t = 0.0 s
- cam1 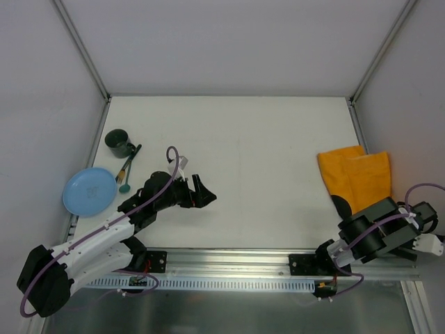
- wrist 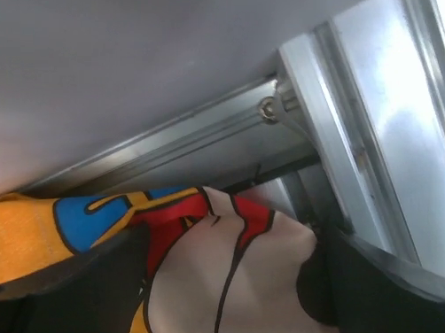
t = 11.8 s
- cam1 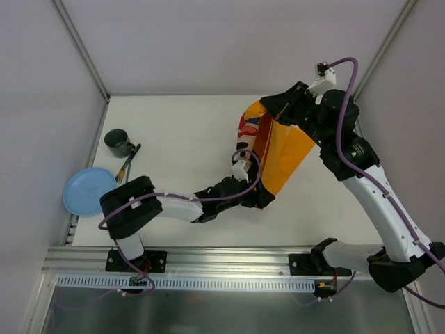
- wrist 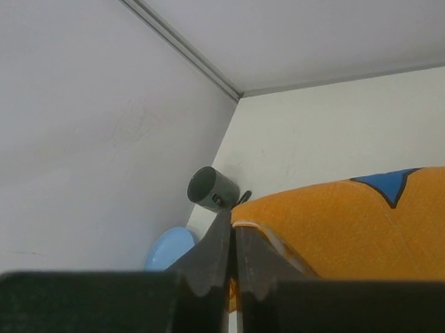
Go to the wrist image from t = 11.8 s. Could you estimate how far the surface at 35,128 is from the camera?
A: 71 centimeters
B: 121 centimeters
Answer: A: 71 centimeters
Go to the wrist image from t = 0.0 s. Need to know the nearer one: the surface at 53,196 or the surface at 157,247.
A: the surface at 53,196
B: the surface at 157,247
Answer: B: the surface at 157,247
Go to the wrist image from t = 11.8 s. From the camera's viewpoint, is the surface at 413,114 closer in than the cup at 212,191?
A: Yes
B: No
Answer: A: Yes
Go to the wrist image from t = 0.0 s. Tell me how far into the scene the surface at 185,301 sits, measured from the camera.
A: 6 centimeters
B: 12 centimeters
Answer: B: 12 centimeters
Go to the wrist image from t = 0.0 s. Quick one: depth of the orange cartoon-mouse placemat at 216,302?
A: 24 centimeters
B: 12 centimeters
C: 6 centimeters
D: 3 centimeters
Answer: B: 12 centimeters
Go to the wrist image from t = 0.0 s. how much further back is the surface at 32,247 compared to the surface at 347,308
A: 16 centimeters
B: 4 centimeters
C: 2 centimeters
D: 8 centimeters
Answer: B: 4 centimeters
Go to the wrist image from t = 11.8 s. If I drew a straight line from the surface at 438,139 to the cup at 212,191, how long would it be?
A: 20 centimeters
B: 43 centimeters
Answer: B: 43 centimeters
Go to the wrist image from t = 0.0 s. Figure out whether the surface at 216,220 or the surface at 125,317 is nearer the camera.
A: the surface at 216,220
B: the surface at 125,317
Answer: B: the surface at 125,317
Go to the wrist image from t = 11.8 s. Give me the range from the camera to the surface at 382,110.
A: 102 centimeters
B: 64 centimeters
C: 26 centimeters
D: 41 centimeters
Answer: B: 64 centimeters
